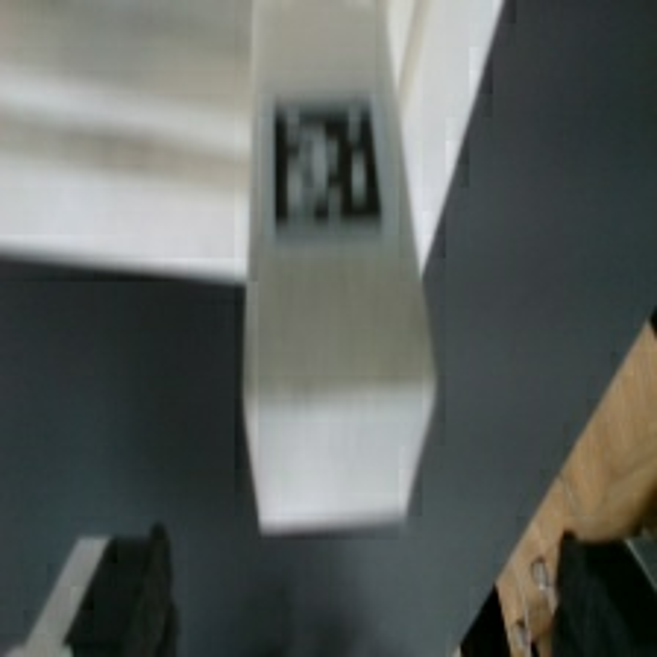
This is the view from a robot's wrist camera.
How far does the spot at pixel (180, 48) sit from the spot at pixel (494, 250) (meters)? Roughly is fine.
I get 0.13 m.
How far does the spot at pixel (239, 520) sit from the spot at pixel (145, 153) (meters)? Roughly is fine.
I get 0.16 m.
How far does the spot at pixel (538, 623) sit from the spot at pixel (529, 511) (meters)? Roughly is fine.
I get 2.35 m.
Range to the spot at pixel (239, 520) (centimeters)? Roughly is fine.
27 cm from the camera.
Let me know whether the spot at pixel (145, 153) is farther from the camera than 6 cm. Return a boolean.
true
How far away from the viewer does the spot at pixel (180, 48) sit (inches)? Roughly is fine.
Maybe 5 in.
